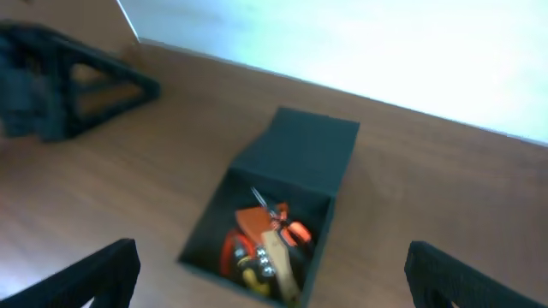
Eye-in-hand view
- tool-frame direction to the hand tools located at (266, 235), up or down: down
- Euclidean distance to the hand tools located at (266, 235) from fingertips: 39 centimeters
